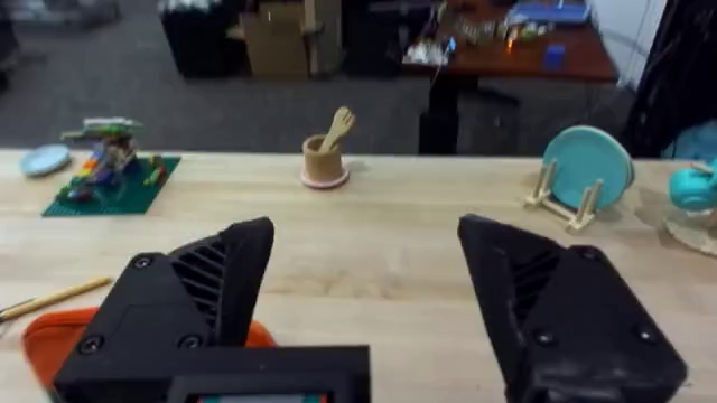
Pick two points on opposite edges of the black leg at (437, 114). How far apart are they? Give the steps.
Real size ≈ 13.3 cm
Edges: (421, 114), (457, 114)
Apparent size = 457 − 421 = 36 px
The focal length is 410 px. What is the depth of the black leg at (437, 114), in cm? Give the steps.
Depth = focal length × real size / apparent size = 410 × 13.3 / 36 = 151.5 cm
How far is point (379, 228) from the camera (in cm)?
57.8
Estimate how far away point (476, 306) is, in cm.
47.0
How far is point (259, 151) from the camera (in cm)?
246.1
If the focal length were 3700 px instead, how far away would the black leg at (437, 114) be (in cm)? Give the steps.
Depth = focal length × real size / apparent size = 3700 × 13.3 / 36 = 1366.9 cm
